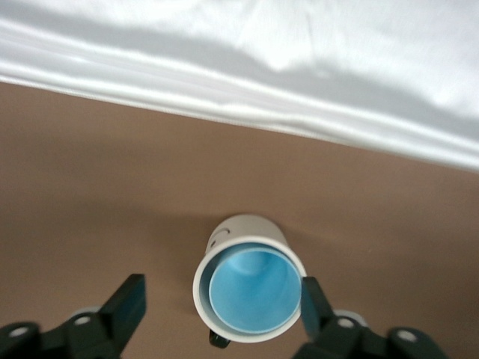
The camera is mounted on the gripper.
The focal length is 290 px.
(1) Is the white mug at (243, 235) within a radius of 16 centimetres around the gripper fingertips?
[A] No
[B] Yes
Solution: [B] Yes
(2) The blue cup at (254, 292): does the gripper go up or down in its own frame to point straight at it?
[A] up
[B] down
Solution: [B] down
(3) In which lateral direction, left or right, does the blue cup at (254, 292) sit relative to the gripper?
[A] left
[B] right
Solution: [B] right
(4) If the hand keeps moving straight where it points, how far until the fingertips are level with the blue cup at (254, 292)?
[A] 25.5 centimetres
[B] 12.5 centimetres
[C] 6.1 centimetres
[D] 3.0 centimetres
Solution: [B] 12.5 centimetres
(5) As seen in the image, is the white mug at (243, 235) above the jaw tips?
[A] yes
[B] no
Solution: [A] yes
